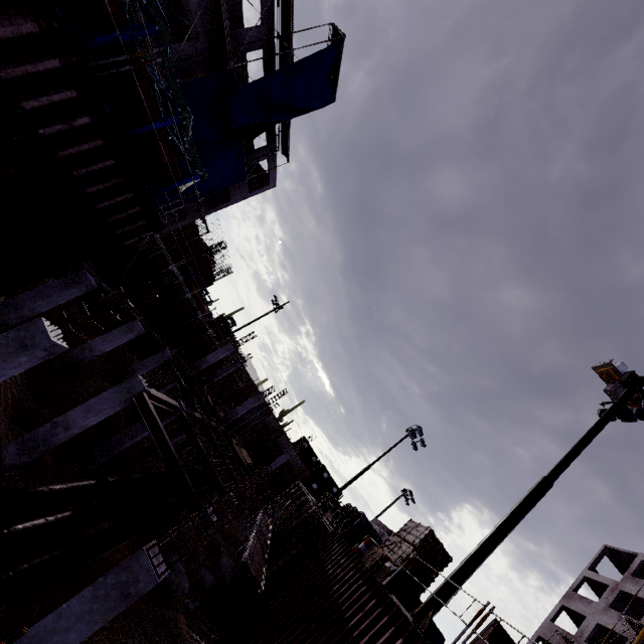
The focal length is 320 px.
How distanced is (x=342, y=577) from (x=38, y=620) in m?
8.48

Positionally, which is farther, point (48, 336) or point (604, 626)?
point (604, 626)

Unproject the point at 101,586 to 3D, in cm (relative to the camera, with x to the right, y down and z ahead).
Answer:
(-355, 424, 517)

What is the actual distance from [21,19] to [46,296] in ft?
32.0

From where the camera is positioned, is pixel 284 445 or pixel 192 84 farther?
pixel 284 445

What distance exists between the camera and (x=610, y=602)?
3027 centimetres

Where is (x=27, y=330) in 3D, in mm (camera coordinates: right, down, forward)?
(-6009, 175, 6574)

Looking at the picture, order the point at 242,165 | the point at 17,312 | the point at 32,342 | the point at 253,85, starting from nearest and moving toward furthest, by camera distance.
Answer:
1. the point at 32,342
2. the point at 17,312
3. the point at 253,85
4. the point at 242,165

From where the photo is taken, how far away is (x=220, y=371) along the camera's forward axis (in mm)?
31422

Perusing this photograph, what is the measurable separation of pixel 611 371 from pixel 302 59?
2325 inches

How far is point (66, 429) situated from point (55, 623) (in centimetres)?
692

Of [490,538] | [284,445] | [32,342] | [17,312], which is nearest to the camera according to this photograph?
[32,342]

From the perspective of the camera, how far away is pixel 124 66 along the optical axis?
6.39 meters

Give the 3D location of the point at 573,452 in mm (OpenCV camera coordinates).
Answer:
(7949, 4126, 10195)

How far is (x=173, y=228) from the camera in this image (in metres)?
27.4

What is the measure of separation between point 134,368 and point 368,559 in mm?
17489

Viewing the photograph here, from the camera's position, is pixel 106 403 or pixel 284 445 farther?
pixel 284 445

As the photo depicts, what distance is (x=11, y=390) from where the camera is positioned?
41.4 feet

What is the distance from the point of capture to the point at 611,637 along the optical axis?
29672 mm

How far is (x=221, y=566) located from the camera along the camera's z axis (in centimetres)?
1652

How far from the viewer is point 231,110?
64.1 ft

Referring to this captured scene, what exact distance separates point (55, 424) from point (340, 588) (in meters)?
10.6

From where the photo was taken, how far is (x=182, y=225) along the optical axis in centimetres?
2772
